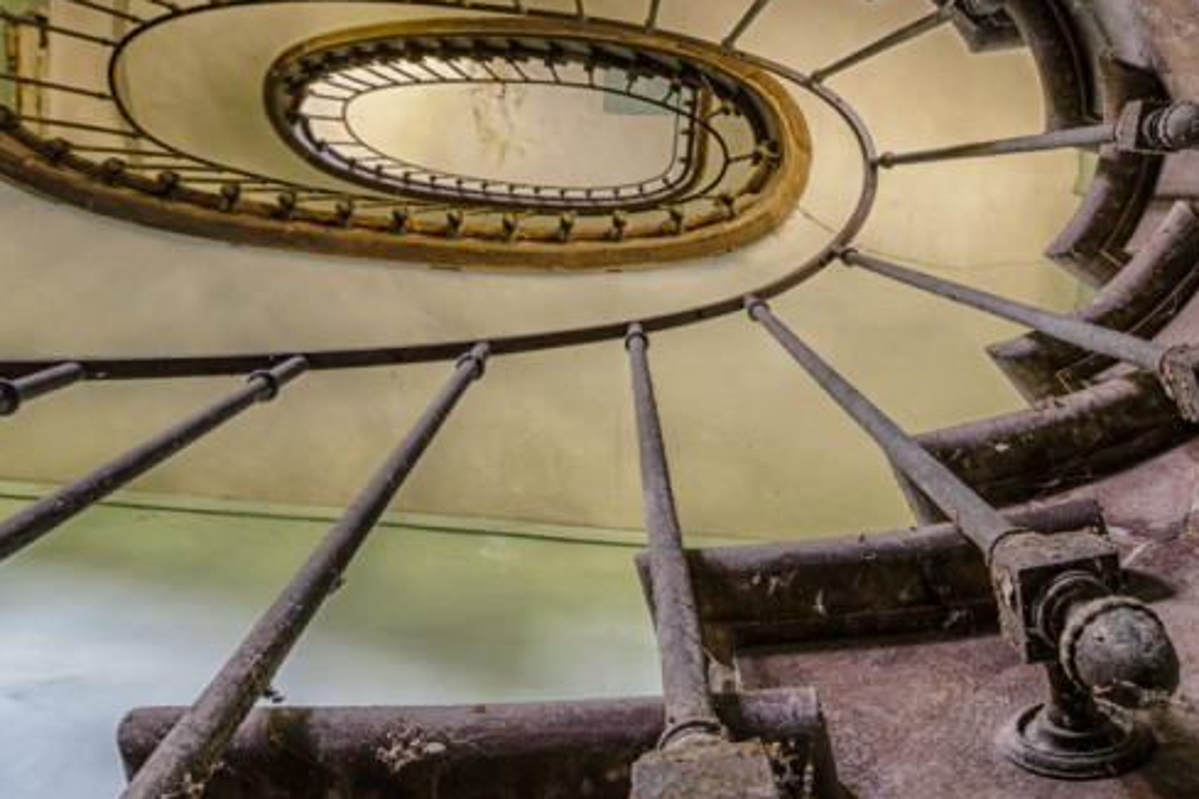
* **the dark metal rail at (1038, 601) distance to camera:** 26.6 inches
